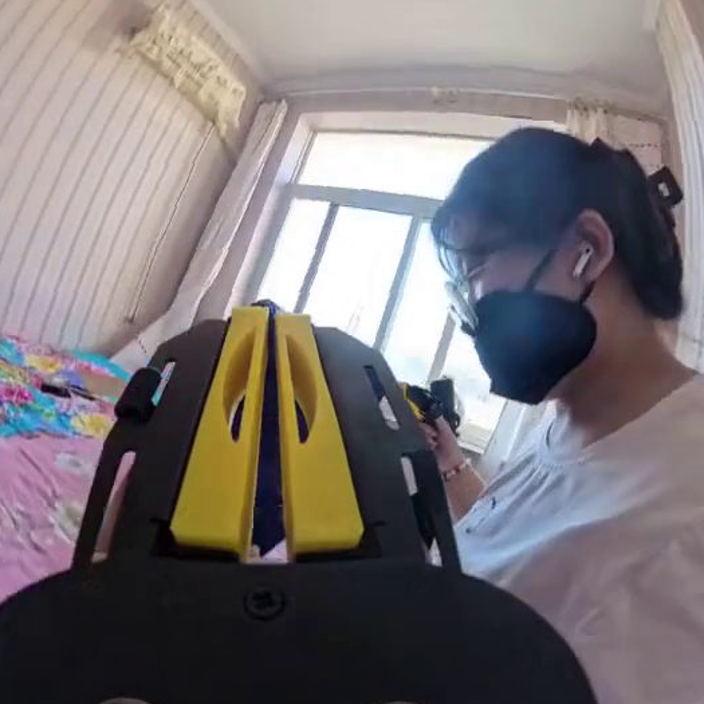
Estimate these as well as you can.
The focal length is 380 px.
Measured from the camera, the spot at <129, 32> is 1.63 m away.
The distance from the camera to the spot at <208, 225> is 2.80 m.
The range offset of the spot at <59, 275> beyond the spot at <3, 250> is 0.40 m.
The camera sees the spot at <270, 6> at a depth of 1.98 m.
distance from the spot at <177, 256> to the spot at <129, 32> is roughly 1.78 m
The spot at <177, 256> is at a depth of 2.75 m.
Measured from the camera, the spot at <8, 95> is 1.16 m away.
